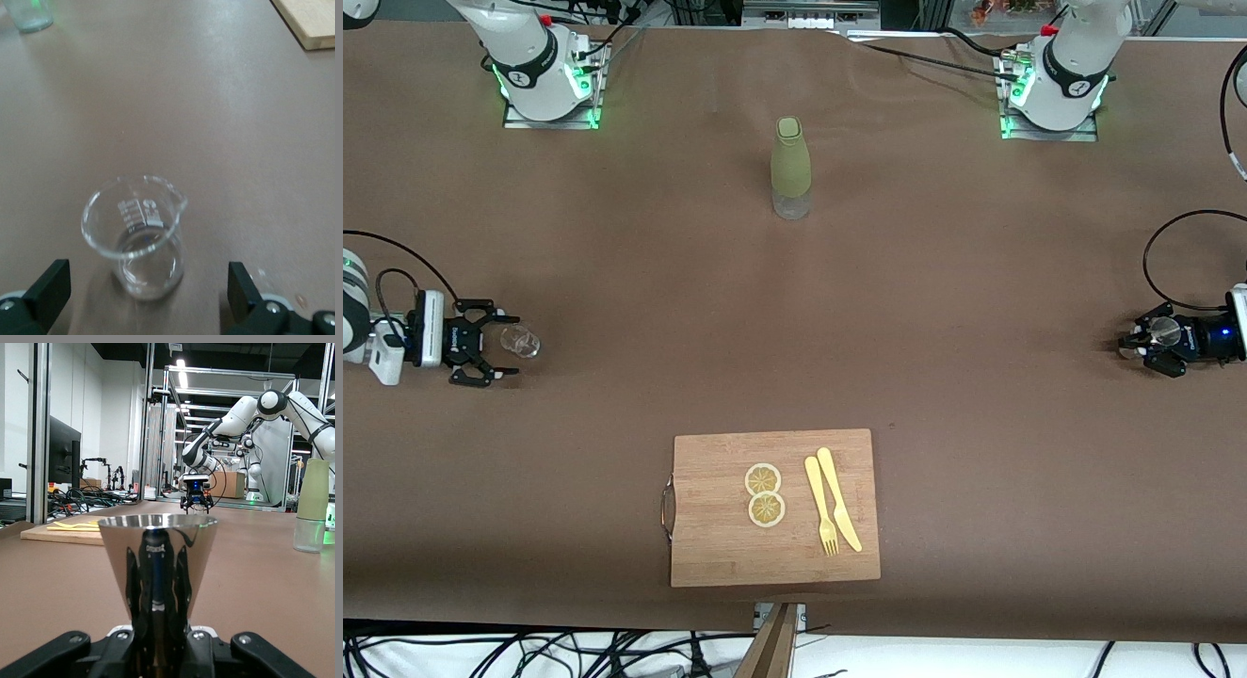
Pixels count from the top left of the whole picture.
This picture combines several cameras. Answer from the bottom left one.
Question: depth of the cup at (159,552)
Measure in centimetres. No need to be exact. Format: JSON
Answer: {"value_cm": 9}

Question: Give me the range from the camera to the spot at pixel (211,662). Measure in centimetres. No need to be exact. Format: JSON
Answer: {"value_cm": 9}

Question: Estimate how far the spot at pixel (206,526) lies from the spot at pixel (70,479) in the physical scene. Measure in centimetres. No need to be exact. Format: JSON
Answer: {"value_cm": 160}

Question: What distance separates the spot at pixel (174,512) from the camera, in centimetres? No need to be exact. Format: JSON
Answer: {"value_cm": 136}

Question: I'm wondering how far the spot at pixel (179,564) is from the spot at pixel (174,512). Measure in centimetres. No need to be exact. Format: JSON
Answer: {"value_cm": 127}

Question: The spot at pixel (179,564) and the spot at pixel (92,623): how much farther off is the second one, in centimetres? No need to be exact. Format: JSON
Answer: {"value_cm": 19}

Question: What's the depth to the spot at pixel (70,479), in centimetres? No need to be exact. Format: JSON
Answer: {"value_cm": 158}

